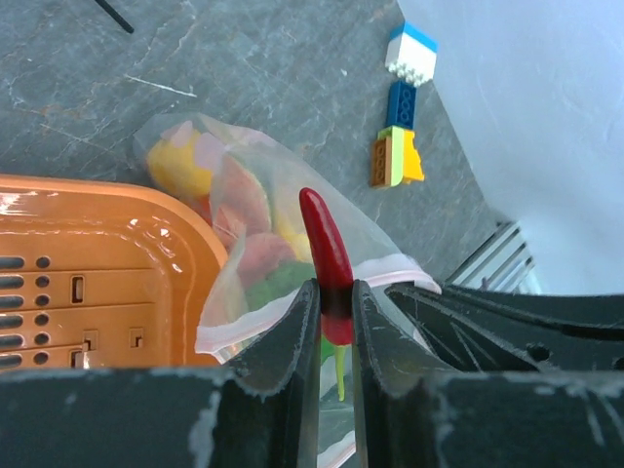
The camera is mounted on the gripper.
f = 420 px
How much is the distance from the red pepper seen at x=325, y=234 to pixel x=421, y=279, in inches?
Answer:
3.7in.
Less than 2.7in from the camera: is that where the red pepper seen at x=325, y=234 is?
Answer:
No.
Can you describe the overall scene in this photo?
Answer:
A black gripper holds a red pepper with a green stem above an open, translucent zip bag with colourful items inside. An orange plastic basket with slots and holes sits on the left, on a dark grey marbled surface. A few colourful toy bricks lie near a pale surface at the upper right.
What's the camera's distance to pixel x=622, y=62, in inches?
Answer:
18.2in.
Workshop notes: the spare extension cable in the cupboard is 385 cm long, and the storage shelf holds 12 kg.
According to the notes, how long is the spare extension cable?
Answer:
The spare extension cable is 385 cm long.
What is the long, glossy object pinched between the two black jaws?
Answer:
A red chili pepper
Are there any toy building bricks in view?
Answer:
Yes, there are
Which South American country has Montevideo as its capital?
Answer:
Montevideo is the capital of Uruguay.
